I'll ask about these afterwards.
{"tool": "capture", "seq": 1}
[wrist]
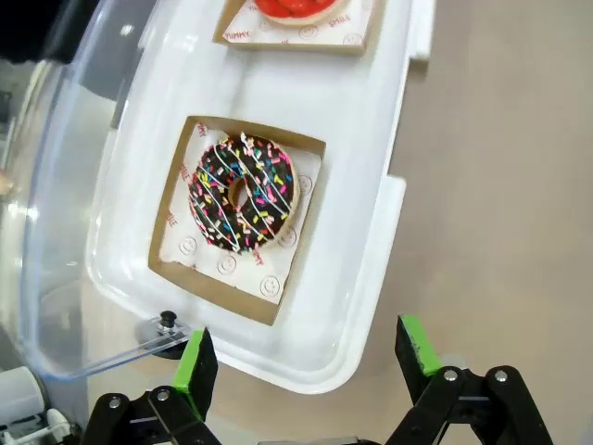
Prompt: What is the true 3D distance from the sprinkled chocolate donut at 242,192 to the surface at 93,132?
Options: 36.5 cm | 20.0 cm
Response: 20.0 cm

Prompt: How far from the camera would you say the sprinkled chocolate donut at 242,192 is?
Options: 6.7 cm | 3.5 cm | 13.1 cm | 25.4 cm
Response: 25.4 cm

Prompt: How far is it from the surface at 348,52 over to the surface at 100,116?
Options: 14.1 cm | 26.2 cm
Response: 26.2 cm

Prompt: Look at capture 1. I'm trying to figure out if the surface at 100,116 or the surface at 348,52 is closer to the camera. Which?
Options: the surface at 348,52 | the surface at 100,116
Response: the surface at 348,52

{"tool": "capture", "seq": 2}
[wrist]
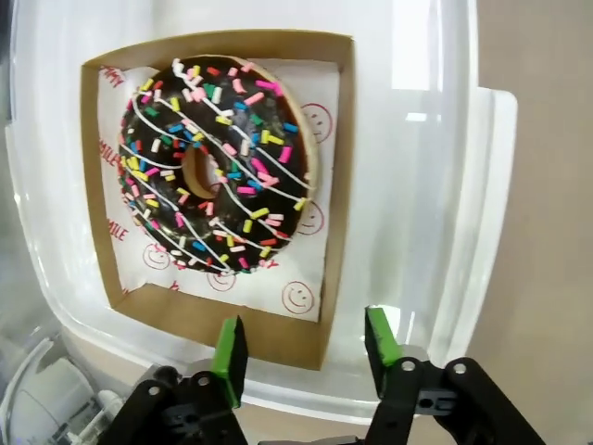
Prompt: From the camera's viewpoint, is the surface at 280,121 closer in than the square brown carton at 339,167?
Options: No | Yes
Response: Yes

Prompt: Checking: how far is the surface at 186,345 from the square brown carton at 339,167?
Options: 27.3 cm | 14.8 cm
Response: 14.8 cm

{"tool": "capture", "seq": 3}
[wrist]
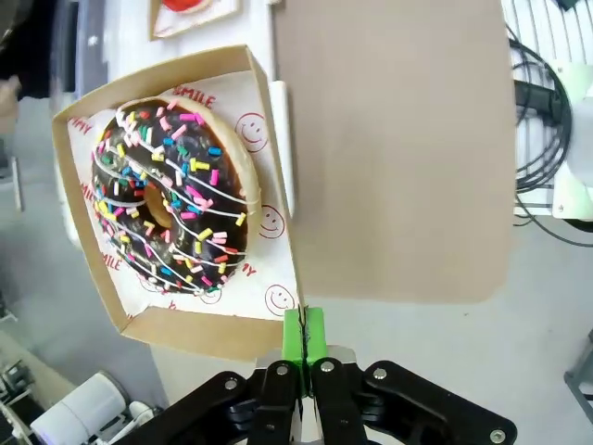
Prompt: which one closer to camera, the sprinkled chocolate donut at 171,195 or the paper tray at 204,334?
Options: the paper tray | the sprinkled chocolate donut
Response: the sprinkled chocolate donut

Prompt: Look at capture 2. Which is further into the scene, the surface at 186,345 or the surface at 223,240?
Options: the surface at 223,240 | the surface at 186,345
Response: the surface at 186,345

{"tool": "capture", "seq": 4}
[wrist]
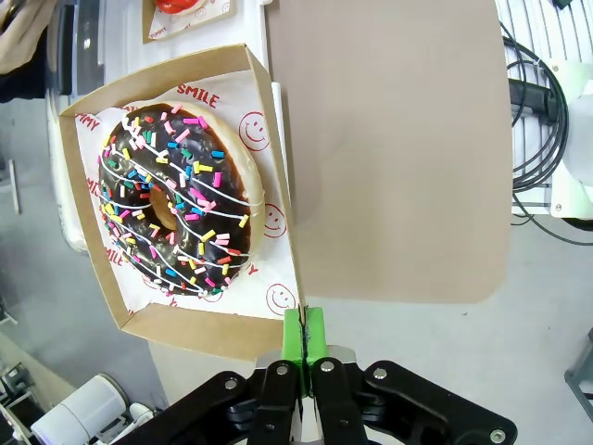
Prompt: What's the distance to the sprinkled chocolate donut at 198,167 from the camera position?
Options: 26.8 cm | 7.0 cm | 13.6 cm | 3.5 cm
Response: 13.6 cm

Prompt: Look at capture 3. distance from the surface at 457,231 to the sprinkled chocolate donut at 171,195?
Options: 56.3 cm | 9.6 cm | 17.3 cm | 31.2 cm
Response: 31.2 cm

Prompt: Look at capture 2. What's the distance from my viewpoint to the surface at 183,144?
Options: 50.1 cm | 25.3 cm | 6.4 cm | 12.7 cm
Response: 12.7 cm

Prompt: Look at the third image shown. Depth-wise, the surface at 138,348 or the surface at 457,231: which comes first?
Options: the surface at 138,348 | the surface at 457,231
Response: the surface at 457,231

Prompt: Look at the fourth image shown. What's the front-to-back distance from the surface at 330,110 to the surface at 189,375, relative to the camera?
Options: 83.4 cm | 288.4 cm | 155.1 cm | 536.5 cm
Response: 155.1 cm

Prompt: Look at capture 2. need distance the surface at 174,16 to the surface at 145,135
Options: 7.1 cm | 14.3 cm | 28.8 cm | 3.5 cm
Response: 7.1 cm

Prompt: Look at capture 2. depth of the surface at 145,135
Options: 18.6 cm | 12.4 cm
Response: 12.4 cm

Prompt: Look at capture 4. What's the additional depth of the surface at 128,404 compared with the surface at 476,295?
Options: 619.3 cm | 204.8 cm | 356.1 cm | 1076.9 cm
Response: 204.8 cm

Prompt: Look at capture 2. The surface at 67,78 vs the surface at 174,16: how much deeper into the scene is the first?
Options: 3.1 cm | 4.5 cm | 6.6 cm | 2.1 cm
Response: 3.1 cm

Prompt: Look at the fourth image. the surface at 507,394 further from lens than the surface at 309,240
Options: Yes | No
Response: Yes

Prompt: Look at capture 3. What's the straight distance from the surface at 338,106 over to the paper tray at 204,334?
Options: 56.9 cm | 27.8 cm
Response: 27.8 cm

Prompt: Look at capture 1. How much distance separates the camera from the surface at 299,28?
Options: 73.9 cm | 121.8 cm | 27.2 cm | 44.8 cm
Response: 27.2 cm

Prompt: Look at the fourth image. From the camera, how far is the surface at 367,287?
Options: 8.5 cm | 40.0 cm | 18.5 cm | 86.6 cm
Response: 40.0 cm

